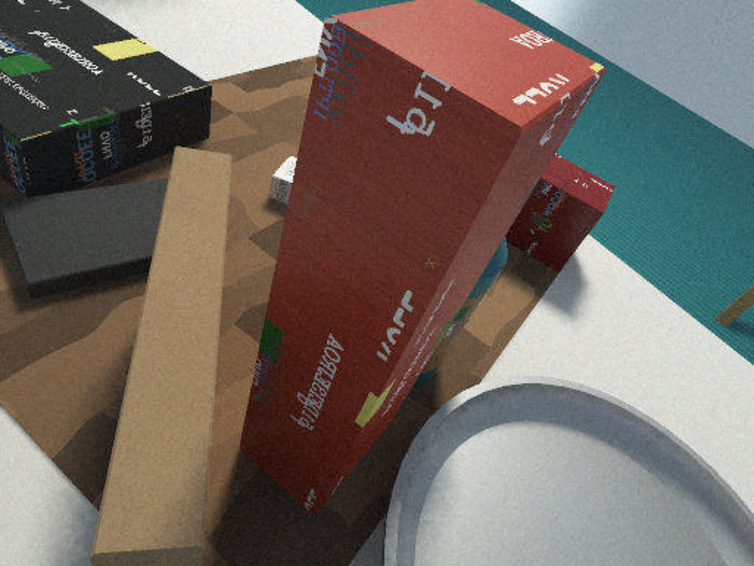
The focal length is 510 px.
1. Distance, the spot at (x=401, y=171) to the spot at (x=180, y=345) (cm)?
9.0
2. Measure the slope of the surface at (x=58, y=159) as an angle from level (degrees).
90
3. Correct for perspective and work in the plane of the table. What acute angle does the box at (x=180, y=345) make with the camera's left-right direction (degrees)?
81
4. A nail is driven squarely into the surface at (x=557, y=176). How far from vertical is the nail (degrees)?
0
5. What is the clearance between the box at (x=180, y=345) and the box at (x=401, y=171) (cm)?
1.4
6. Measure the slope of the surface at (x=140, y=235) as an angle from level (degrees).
0
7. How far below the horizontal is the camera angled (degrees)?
43
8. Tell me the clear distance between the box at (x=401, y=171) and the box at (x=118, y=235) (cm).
9.8
